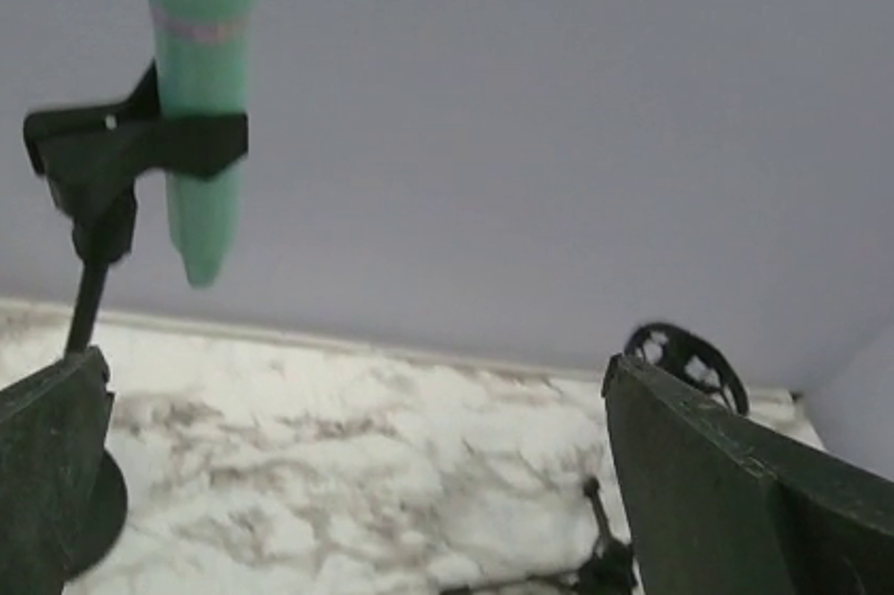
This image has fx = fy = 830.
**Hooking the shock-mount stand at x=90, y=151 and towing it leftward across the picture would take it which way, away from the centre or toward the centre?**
Away from the centre

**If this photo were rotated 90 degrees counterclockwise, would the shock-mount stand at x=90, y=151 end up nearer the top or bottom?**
Bottom

